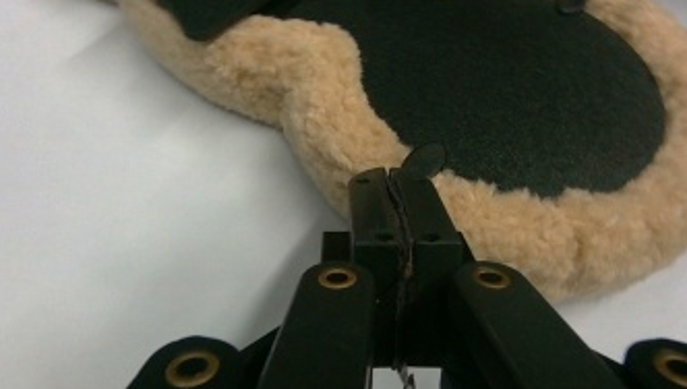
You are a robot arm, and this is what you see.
How far would I have to move to get from the spot at (299, 100) to the spot at (226, 311) in a straight line?
a) 16.4 centimetres
b) 6.1 centimetres
c) 3.7 centimetres
d) 10.0 centimetres
b
Estimate depth: the spot at (23, 346).
a) 10.9 centimetres
b) 21.4 centimetres
c) 15.3 centimetres
d) 7.8 centimetres
a
Estimate the distance between the camera and the spot at (299, 100).
a) 7.6 centimetres
b) 4.6 centimetres
c) 2.7 centimetres
d) 12.7 centimetres
d
Measure the spot at (677, 257) to the spot at (73, 270), straight line.
a) 8.0 centimetres
b) 16.7 centimetres
b
Is the spot at (226, 311) further away from the camera than the spot at (288, 172)?
a) Yes
b) No
b
